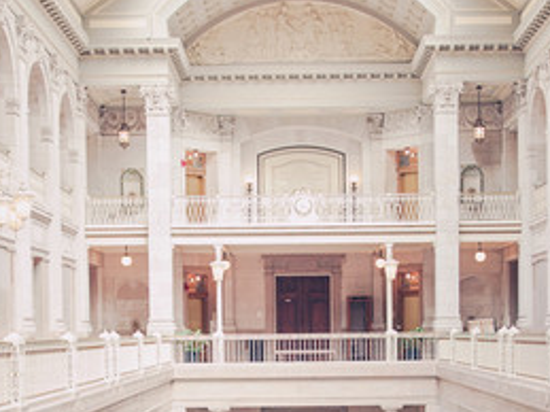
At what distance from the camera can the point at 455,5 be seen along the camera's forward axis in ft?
90.4

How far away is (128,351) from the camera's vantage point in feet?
60.0

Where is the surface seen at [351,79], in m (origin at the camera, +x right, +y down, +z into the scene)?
(2.50, -4.07, 30.59)

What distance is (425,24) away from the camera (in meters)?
28.6

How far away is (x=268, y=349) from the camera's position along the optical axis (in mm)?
26205

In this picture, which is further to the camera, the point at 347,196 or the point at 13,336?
the point at 347,196

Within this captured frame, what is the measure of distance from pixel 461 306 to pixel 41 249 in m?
14.6

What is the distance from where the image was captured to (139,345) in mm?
18986

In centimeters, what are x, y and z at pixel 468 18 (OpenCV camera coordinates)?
(564, -543, 2748)

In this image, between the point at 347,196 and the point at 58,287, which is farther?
the point at 347,196

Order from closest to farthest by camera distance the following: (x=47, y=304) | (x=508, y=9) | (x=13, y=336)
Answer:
(x=13, y=336)
(x=47, y=304)
(x=508, y=9)

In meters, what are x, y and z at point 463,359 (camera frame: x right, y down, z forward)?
(4.36, 3.56, 21.02)

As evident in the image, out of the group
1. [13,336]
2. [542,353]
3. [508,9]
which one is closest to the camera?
[13,336]

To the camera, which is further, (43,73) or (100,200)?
(100,200)

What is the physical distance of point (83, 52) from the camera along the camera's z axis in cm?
2710

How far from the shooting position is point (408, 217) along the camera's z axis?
1231 inches

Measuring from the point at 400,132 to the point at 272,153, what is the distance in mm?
4406

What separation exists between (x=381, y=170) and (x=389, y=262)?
18.8ft

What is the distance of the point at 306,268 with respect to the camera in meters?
32.4

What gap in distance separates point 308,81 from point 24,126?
1178 cm

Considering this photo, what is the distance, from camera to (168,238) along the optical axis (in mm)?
27127

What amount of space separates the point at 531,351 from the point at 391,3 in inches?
676

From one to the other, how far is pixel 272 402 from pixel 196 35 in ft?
41.6
